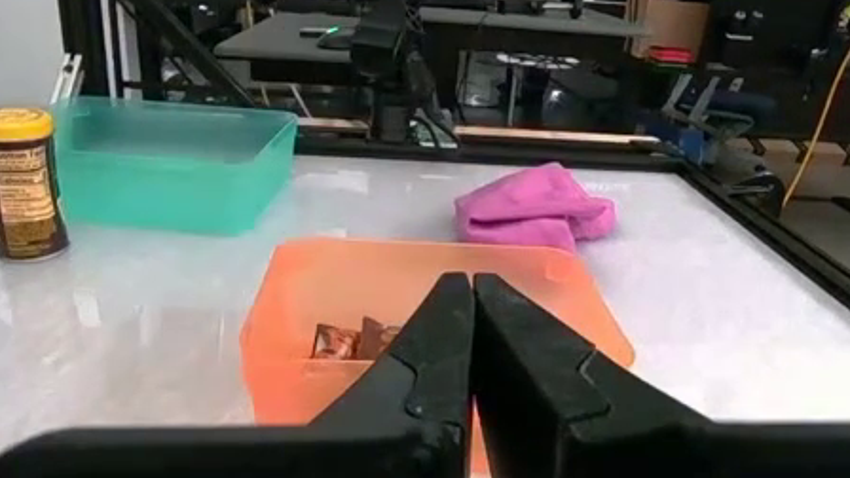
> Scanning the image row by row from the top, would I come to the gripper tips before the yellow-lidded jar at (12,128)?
No.
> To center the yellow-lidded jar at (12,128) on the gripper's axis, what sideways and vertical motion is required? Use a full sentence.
To line the gripper up with the yellow-lidded jar at (12,128) in its own frame, it should move 28.1 cm to the left and 4.8 cm down.
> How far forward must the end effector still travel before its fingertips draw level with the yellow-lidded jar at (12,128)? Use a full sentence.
Along the tool axis, the yellow-lidded jar at (12,128) sits beyond the tool tip by 30.4 cm.
